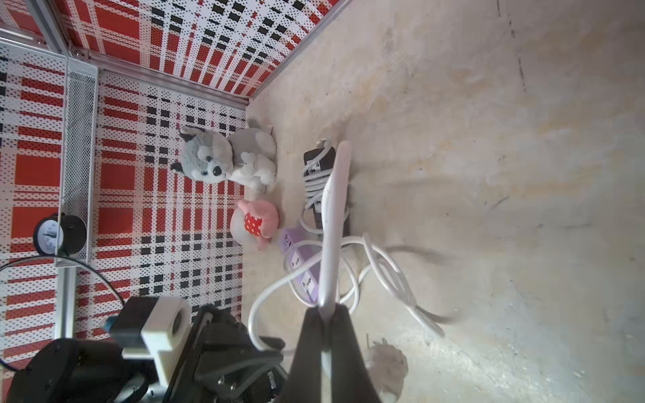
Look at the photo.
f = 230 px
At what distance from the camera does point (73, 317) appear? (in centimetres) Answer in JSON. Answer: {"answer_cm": 57.1}
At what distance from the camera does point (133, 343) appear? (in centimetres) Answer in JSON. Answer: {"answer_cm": 18.7}
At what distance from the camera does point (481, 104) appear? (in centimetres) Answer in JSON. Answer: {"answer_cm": 24.2}
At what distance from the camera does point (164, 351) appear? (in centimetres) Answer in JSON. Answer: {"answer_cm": 20.0}
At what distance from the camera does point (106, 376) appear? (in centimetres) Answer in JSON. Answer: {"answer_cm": 21.3}
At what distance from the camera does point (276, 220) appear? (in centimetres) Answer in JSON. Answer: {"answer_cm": 57.8}
